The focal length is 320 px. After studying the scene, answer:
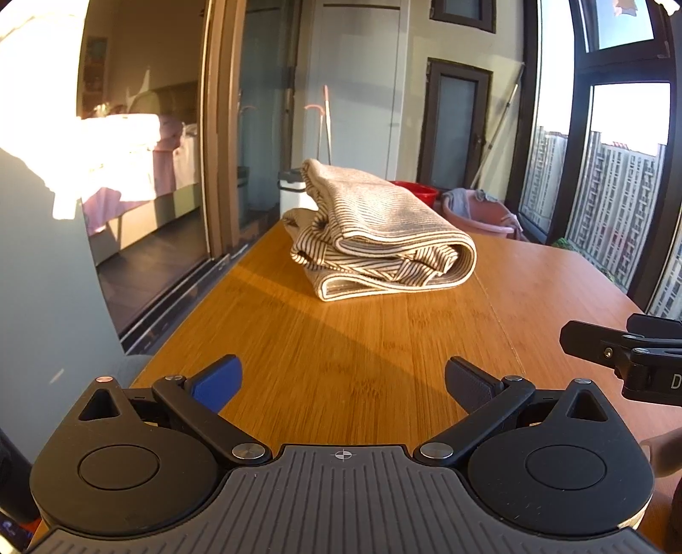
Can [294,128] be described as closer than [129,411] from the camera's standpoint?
No

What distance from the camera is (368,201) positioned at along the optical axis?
1.049 feet

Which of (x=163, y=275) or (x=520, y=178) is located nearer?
(x=163, y=275)

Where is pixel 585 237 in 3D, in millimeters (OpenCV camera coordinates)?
(1137, -210, 1147)

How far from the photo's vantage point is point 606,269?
975 mm

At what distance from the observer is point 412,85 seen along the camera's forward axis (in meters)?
1.777

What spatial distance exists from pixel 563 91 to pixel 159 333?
227.9 cm

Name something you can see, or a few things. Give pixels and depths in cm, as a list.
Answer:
- table (341, 341): 24.3 cm

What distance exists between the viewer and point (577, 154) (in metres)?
1.138

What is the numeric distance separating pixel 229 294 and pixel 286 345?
9.6cm

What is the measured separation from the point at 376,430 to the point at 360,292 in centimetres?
14.9

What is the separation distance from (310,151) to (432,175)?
0.858m

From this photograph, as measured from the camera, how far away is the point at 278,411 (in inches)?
7.01

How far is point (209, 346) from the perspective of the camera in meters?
0.225

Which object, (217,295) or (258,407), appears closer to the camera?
(258,407)

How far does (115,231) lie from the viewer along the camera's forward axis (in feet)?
4.331

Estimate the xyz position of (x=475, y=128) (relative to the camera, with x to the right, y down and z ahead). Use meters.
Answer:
(0.909, -1.048, 1.837)

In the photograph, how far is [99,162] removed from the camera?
1043 mm
